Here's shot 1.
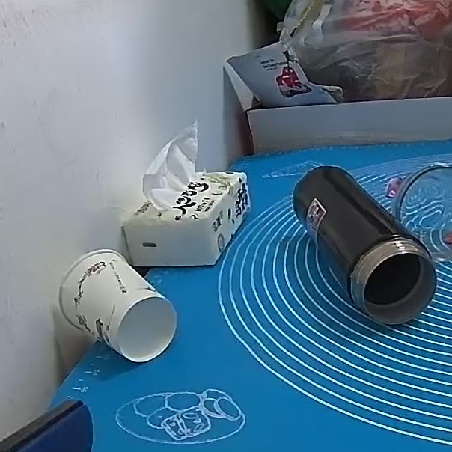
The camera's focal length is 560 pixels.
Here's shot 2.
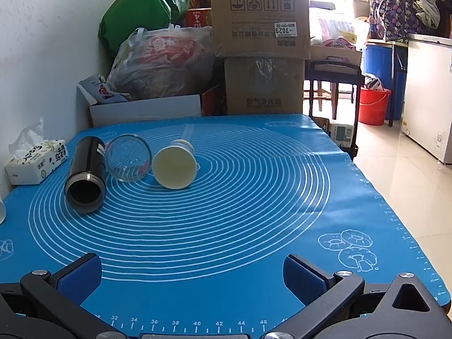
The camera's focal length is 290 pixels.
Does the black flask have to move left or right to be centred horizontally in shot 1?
left
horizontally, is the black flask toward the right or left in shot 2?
left
